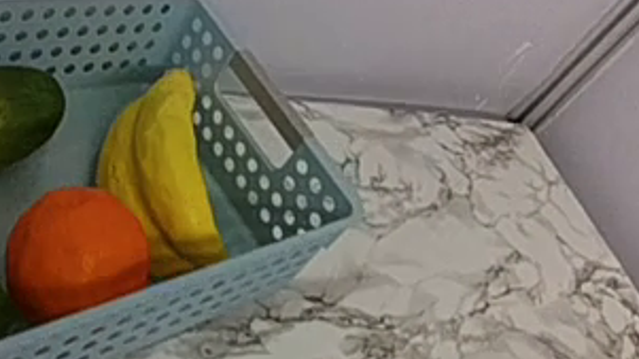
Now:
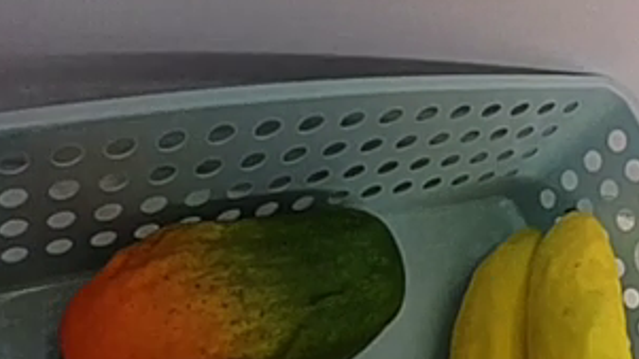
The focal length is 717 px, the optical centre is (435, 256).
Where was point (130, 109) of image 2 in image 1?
out of view
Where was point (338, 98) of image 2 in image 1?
[17, 0]
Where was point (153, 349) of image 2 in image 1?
out of view
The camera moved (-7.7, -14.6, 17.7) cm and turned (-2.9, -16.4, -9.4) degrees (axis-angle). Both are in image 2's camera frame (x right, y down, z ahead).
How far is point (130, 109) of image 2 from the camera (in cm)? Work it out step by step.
In image 1: out of view, so can't triangulate
Depth: about 17.0 cm
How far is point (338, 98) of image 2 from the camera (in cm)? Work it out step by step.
In image 1: (17, 0)
Lens distortion: too large to triangulate
Depth: about 20.9 cm
